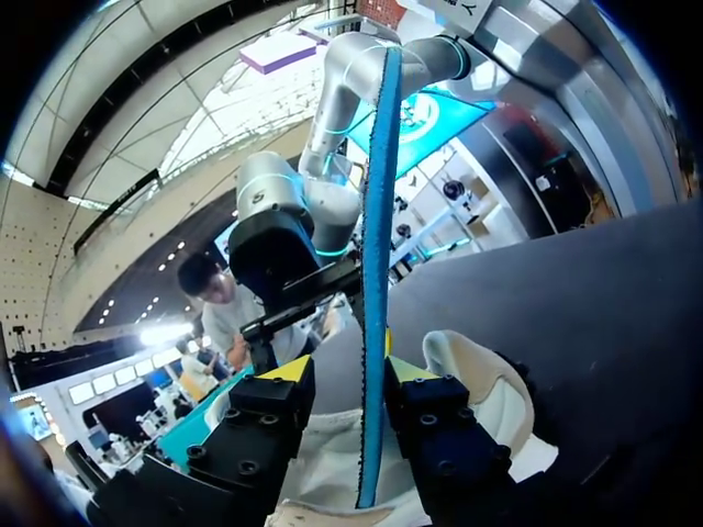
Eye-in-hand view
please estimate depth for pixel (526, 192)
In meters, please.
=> Approx. 1.383 m.
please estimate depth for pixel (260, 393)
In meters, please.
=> Approx. 0.074 m.
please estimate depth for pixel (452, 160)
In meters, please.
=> Approx. 2.909 m.
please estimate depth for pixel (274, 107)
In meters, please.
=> Approx. 4.671 m.
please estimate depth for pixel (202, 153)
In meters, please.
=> Approx. 4.647 m.
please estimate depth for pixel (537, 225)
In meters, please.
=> Approx. 1.448 m.
